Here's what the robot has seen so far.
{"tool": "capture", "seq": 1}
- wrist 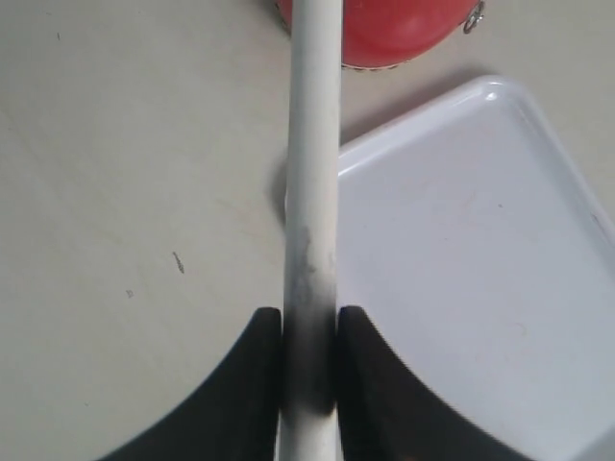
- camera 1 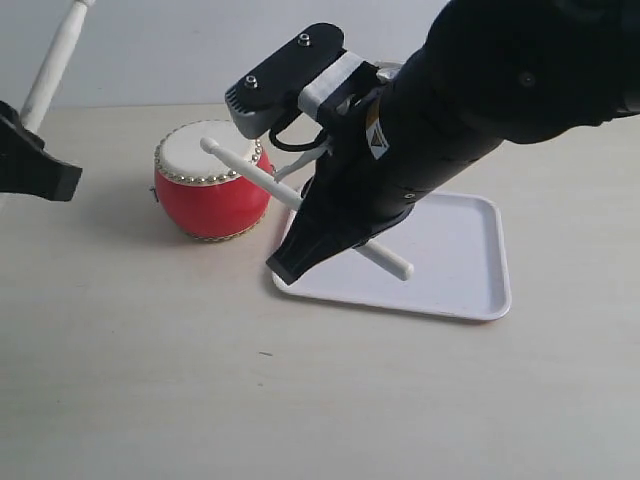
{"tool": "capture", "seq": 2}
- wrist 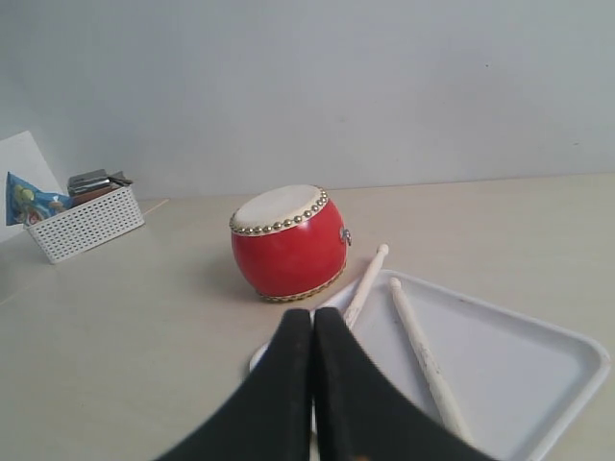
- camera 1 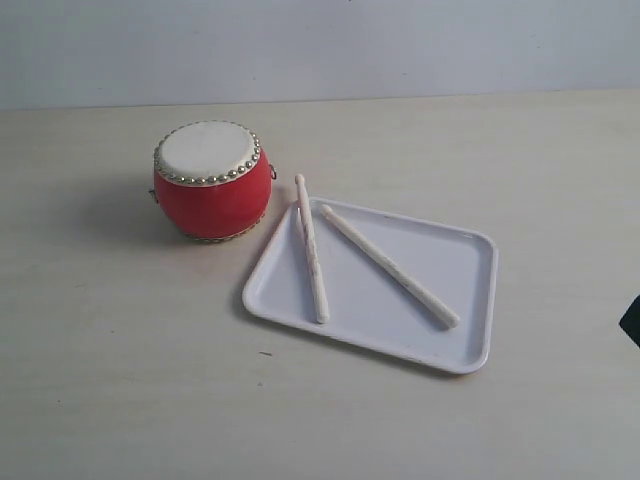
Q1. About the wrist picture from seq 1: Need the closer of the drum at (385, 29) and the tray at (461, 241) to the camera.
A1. The drum

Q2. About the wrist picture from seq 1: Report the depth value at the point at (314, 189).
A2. About 11.2 centimetres

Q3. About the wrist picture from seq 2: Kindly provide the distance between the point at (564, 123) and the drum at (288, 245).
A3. About 39.2 centimetres

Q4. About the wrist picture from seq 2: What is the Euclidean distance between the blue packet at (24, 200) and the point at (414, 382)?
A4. About 86.9 centimetres

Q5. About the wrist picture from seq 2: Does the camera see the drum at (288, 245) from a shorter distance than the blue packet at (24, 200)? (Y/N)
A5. Y

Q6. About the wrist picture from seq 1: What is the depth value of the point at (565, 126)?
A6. About 34.0 centimetres

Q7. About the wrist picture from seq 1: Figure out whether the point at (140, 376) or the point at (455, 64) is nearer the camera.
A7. The point at (140, 376)

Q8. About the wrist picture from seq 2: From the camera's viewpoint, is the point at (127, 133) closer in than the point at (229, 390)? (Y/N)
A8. N

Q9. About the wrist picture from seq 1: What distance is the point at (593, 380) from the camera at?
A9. About 30.2 centimetres

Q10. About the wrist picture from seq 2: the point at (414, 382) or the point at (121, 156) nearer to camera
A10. The point at (414, 382)

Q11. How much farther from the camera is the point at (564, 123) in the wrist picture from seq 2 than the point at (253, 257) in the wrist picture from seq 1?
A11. 31.8 centimetres

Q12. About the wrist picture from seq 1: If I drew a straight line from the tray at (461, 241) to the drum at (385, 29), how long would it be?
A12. About 14.2 centimetres

